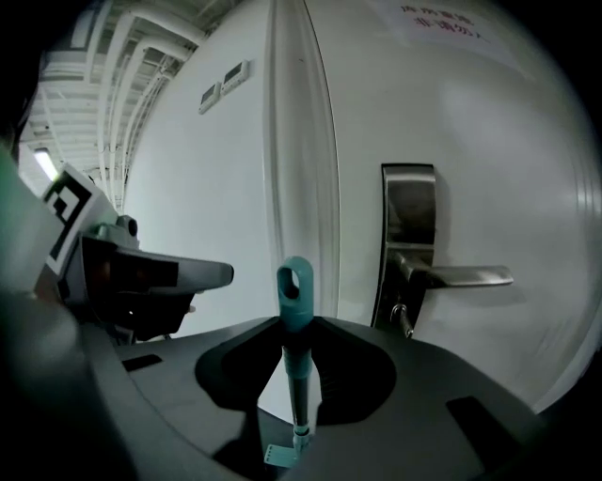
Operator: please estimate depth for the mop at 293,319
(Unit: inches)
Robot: approximately 3.7 in
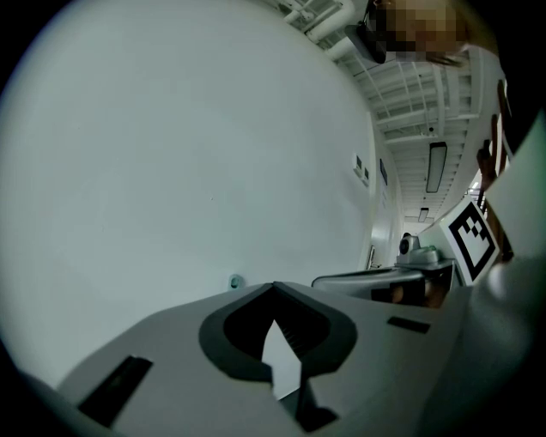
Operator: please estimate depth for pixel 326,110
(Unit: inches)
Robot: approximately 15.8 in
